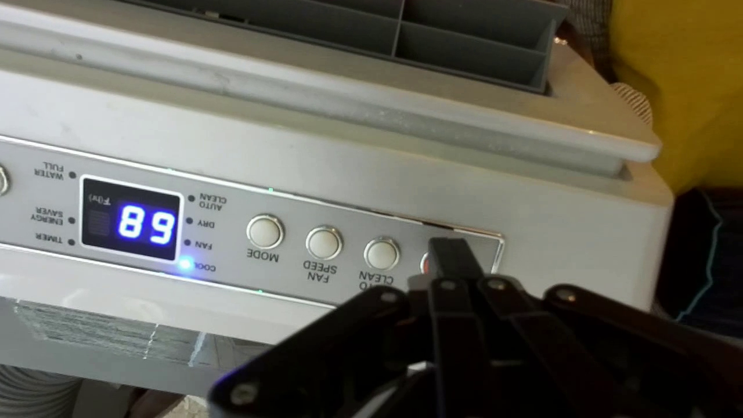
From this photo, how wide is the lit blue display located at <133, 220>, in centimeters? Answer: ~4.1 cm.
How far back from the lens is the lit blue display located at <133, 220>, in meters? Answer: ~0.181 m.
